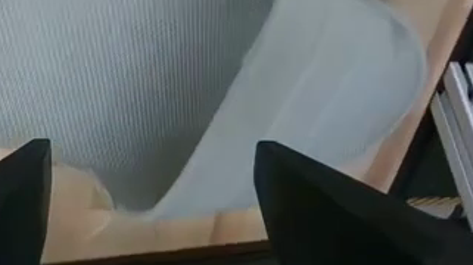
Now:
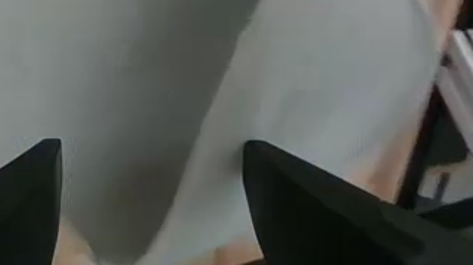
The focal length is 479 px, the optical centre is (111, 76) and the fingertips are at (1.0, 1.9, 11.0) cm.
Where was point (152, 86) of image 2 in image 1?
[176, 78]
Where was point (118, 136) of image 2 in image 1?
[144, 115]
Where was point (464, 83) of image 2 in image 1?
[454, 109]
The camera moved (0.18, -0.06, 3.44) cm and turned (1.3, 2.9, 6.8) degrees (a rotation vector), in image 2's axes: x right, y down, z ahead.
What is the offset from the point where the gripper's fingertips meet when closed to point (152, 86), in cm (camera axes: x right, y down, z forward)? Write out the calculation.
Match in image 1: (176, 78)
Lens distortion: small
Without the rotation = (176, 78) rotated by (-1.3, -2.9, -6.8) degrees = (152, 83)
Disparity in y = 83 - 86 = -3 px, too small to triangulate
Estimated depth ~ 14.7 cm
Right of the camera = (x - centre x) * depth / focal length = (152 - 111) * 14.7 / 479 = 1.3 cm
Down from the camera = (y - centre y) * depth / focal length = (86 - 76) * 14.7 / 479 = 0.3 cm
Offset = (right, down, depth) - fingertips = (1.3, 0.3, 14.7) - (1.0, 1.9, 11.0) = (0.3, -1.6, 3.7) cm
Between the fingers? no
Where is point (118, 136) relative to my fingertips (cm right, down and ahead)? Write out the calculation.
Match in image 1: (144, 115)
Lens distortion: small
Without the rotation = (144, 115) rotated by (-1.3, -2.9, -6.8) degrees = (125, 123)
Disparity in y = 123 - 136 = -13 px
Pixels from centre = 123 - 76 = 47 px
Depth = (focal length * move down - pixels from centre * move ahead) / disparity = (479 * (-0.06) - 47 * 3.44) / (-13) = (-28.74 - 161.68) / (-13) = -190.42 / (-13) = 14.6 cm
Right of the camera = (x - centre x) * depth / focal length = (118 - 111) * 14.6 / 479 = 0.2 cm
Down from the camera = (y - centre y) * depth / focal length = (136 - 76) * 14.6 / 479 = 1.8 cm
Offset = (right, down, depth) - fingertips = (0.2, 1.8, 14.6) - (1.0, 1.9, 11.0) = (-0.8, -0.1, 3.6) cm
Between the fingers? no
